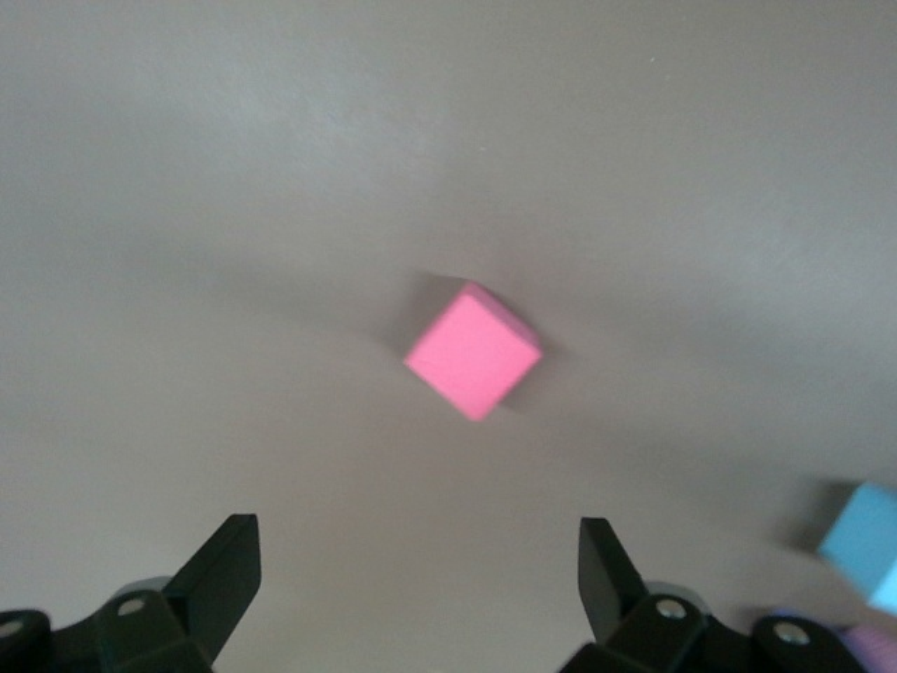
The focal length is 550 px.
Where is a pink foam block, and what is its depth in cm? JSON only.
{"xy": [478, 349], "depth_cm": 33.5}
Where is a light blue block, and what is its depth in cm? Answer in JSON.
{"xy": [858, 546], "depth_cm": 37.8}
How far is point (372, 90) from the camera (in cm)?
36.0
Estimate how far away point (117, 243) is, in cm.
40.1
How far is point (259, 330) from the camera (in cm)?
40.8
